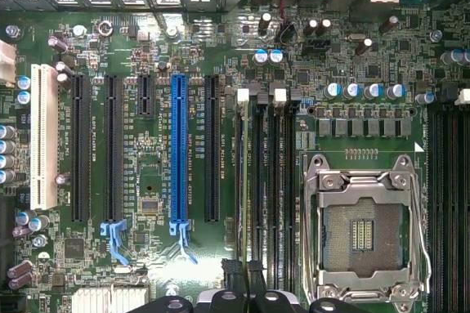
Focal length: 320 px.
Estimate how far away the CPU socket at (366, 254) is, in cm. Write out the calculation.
Physical span ≈ 8.3 cm
Edge pixels: (366, 170), (366, 301)
Span in the image = 301 − 170 = 131 px
Depth = focal length × physical span ÷ span in the image = 320 × 8.3 ÷ 131 = 20.3 cm
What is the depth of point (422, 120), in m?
0.208
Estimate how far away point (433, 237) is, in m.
0.206
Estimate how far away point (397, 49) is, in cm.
20.9
